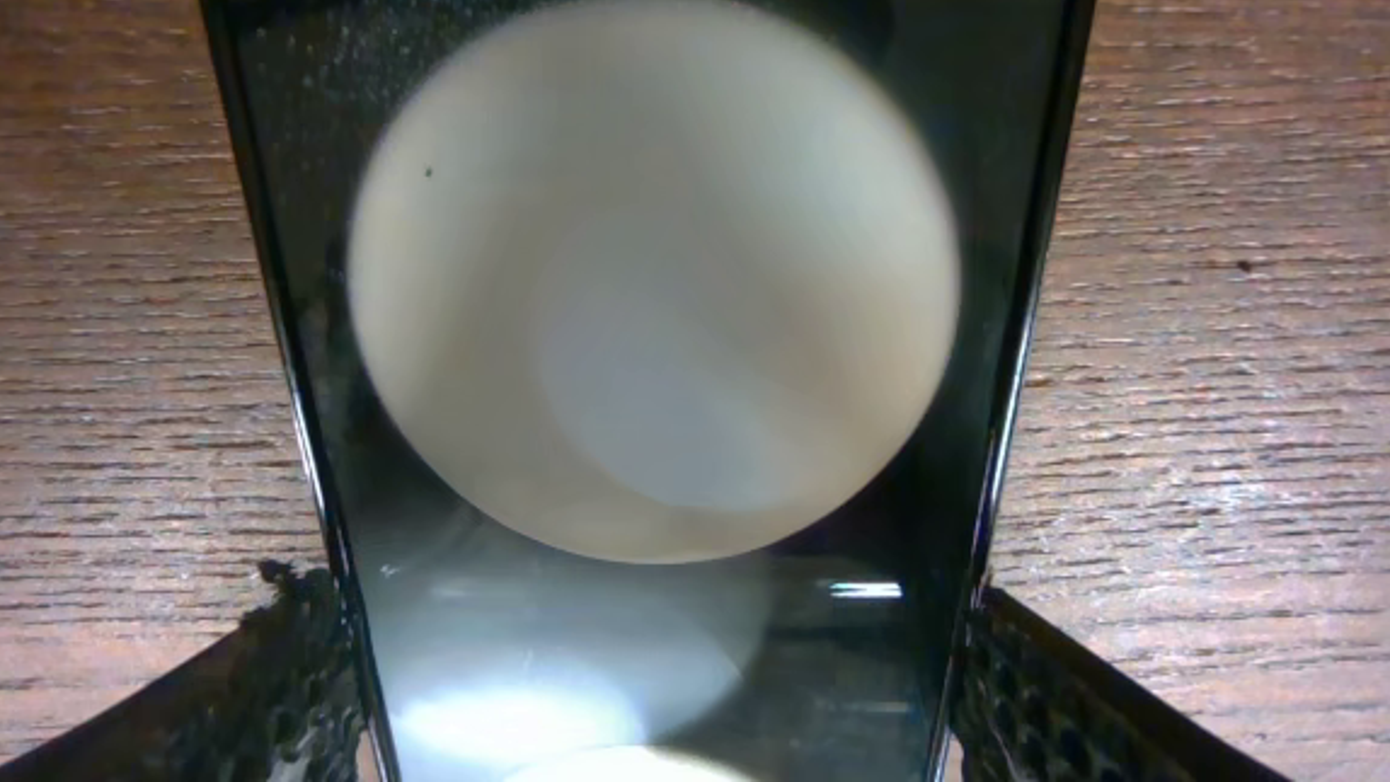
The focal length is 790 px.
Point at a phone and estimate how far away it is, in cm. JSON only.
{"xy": [751, 664], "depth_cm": 9.3}
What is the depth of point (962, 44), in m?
0.07
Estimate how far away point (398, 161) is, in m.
0.07
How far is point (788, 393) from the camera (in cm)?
7.6
